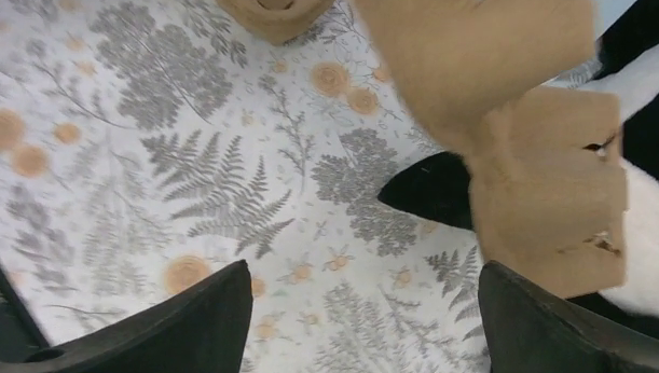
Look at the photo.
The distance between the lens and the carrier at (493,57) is 13 centimetres.
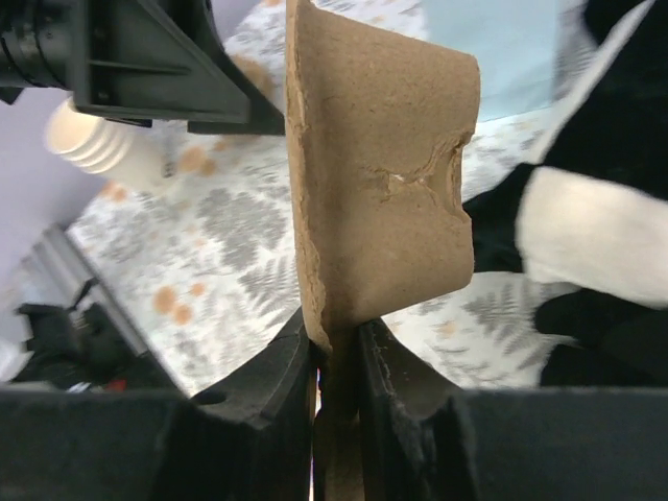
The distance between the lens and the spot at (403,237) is 10 centimetres.
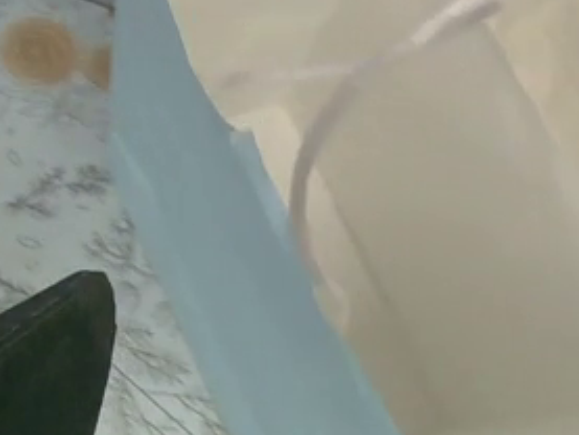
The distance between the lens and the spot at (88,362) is 14 centimetres.
